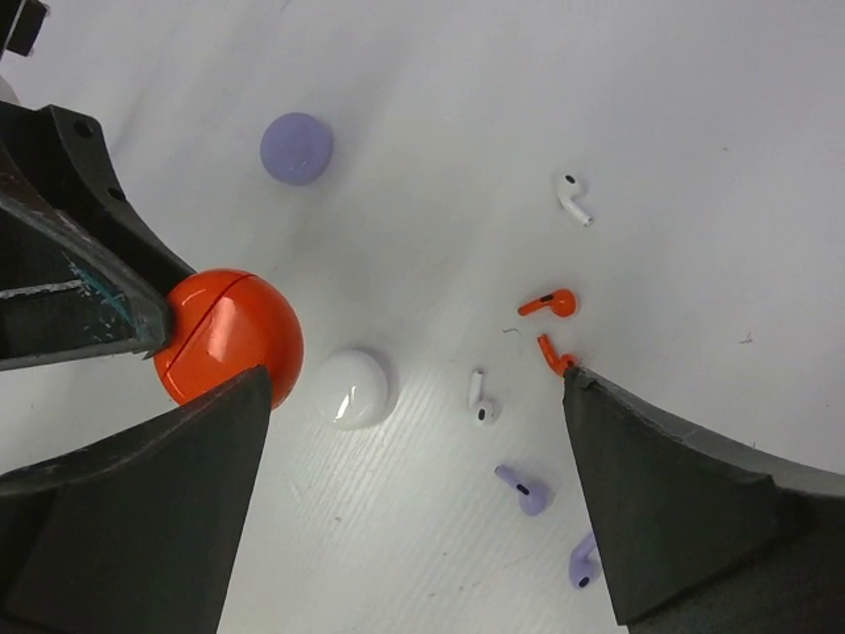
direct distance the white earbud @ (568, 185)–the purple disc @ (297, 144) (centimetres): 18
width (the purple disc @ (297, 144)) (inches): 2
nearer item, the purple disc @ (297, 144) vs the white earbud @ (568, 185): white earbud
